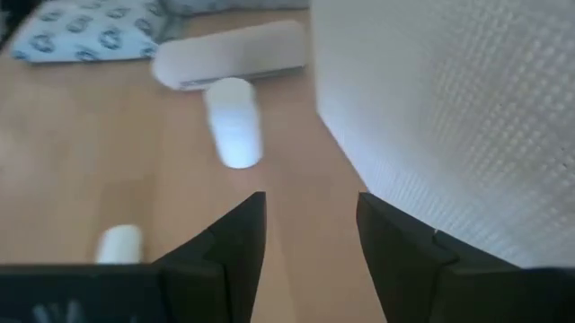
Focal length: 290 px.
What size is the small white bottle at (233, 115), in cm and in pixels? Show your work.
Physical span ≈ 7.6 cm
Endpoints: (227, 78), (242, 168)
Apparent span = √((242 − 227)² + (168 − 78)²) = 91 px
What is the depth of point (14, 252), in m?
0.210
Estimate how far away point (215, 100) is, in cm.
21.2
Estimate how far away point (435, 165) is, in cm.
14.6
